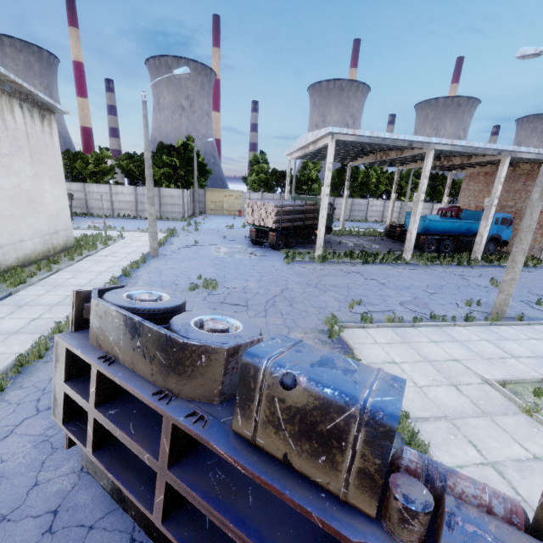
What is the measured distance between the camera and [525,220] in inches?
403

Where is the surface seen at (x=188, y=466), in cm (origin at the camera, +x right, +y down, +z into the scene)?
(-92, 215, 300)

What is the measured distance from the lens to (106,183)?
32.8 meters

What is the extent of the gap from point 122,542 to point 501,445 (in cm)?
674

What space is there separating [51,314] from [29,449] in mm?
5849

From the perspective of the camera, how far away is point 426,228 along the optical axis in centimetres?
2298

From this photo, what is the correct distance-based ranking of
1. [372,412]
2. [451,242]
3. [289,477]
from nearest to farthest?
[372,412] < [289,477] < [451,242]

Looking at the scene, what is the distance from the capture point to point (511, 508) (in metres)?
1.99

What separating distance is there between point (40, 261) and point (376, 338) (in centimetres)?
1713

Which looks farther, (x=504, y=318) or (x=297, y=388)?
(x=504, y=318)

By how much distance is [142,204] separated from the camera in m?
33.2

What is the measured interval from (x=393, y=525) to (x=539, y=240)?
3193cm

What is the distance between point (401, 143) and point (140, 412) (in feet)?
65.7

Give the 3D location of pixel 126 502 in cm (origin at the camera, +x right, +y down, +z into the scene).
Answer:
(-200, 319, 375)

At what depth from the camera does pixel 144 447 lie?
3.15 m

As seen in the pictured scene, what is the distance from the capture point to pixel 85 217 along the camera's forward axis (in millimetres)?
30656

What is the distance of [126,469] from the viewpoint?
3600 mm

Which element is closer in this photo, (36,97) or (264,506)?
(264,506)

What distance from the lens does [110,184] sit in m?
34.5

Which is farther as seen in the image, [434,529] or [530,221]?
[530,221]

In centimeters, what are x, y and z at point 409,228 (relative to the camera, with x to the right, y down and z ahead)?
(1027, -319, 2022)

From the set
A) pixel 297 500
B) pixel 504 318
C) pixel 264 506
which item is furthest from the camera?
pixel 504 318

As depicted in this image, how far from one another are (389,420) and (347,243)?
80.9 feet
